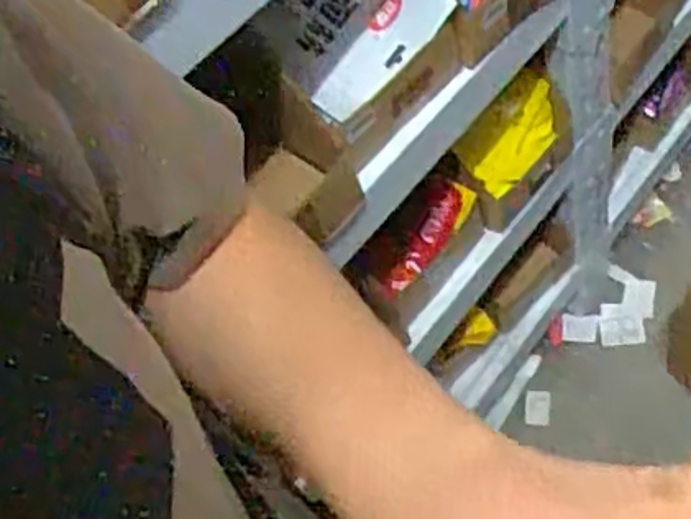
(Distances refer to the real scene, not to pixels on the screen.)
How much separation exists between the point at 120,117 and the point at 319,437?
130 millimetres

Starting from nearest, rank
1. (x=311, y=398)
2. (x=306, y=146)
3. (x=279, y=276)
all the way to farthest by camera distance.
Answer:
(x=311, y=398)
(x=279, y=276)
(x=306, y=146)

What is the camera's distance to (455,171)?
1.12 metres

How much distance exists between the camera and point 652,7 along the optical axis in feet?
3.98

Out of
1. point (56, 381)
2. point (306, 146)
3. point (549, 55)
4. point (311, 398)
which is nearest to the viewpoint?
point (56, 381)

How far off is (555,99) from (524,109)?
0.132ft

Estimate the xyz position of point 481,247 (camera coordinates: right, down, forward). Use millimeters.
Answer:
(165, -14, 1170)

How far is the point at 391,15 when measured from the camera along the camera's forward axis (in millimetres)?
844

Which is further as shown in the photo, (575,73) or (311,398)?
(575,73)

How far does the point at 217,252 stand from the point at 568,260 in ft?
3.72

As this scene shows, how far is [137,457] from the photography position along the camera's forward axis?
295 mm

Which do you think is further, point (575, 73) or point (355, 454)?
point (575, 73)

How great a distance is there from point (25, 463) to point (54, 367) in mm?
26

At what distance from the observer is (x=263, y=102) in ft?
2.49

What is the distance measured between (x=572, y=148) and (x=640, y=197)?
0.56m

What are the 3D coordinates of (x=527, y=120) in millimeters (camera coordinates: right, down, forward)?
(224, -170, 1173)

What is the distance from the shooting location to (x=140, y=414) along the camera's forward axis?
0.29 meters

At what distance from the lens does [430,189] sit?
1.13 meters

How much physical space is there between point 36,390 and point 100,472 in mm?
30

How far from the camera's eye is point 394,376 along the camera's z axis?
0.36 meters

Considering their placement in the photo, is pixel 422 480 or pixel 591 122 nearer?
pixel 422 480

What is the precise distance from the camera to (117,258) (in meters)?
0.36

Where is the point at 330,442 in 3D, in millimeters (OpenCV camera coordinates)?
(-4, 61, 343)
